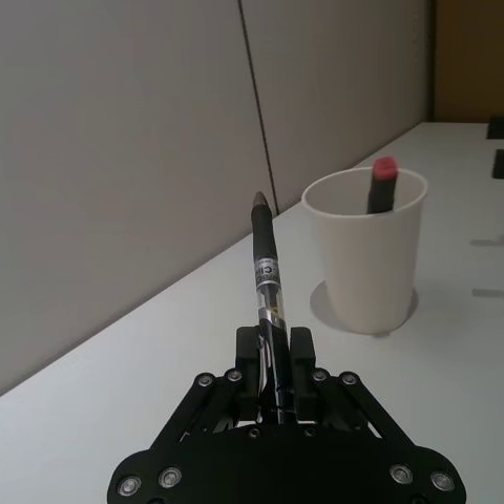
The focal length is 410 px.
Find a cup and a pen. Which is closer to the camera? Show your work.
Cup: pixel (371, 261), depth ≈ 28.7 cm
Pen: pixel (268, 281), depth ≈ 19.3 cm
Compare the depths: 19.3 < 28.7
Closer: pen
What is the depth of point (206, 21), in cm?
41.9
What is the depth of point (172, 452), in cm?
12.7
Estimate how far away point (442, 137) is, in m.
0.706
